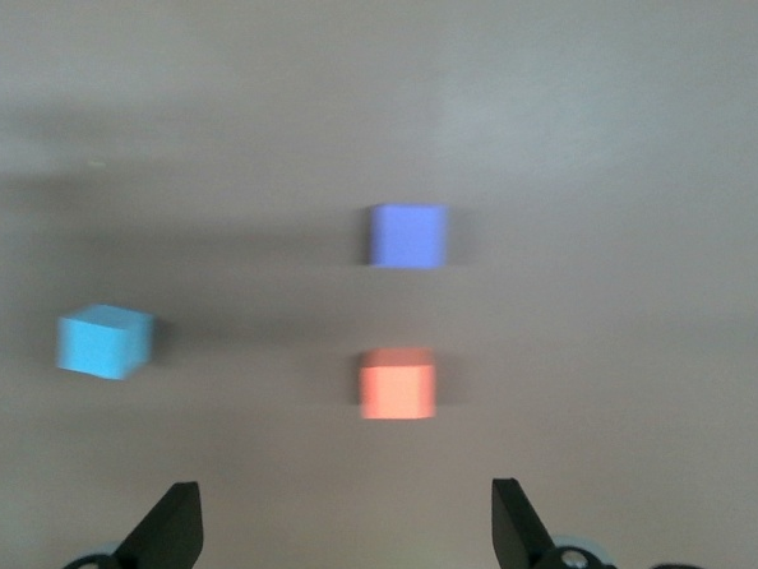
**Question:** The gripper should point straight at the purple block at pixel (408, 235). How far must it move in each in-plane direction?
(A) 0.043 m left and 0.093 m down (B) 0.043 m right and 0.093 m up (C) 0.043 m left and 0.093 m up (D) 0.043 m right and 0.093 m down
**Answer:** B

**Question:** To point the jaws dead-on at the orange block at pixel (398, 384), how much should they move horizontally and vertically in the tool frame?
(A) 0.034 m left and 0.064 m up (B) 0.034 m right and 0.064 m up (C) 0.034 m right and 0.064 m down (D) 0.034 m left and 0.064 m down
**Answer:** C

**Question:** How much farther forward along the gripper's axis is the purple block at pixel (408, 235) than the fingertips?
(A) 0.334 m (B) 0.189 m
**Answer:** A

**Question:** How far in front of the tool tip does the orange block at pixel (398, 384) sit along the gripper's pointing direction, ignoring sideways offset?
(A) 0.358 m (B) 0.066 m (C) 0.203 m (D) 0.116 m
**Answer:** A

